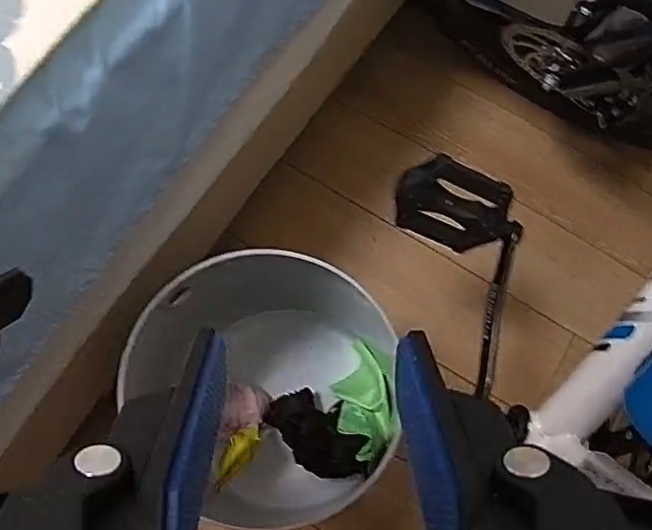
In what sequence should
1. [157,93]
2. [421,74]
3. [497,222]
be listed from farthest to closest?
[421,74]
[497,222]
[157,93]

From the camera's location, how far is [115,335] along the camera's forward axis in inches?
21.34

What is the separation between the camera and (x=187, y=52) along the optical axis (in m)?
0.38

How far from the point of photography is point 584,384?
41.6cm

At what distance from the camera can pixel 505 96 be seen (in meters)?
0.84

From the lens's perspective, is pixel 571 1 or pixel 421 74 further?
pixel 421 74

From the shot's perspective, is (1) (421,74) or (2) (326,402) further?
(1) (421,74)

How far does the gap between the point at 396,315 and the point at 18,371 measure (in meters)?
0.47

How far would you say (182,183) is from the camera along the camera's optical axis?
48.4 cm

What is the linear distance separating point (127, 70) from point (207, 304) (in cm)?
27.4

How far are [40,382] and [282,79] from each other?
34.4 centimetres

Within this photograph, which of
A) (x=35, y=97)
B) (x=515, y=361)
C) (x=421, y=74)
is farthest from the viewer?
(x=421, y=74)

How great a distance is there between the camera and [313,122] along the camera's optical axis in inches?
32.76

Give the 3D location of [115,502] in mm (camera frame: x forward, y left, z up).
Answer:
(75, 28, -33)

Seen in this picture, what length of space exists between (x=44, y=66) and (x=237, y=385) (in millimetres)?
460

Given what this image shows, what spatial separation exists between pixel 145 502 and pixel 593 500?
5.9cm

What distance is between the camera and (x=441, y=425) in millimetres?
92

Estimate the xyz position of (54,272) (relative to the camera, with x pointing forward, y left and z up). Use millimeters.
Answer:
(384, 184, -9)

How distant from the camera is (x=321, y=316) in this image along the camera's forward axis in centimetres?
71.7

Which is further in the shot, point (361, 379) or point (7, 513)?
point (361, 379)

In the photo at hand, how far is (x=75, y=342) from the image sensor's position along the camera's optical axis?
469 mm

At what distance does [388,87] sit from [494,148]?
178 millimetres

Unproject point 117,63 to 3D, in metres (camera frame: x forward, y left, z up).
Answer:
(0.331, 0.124, 0.118)
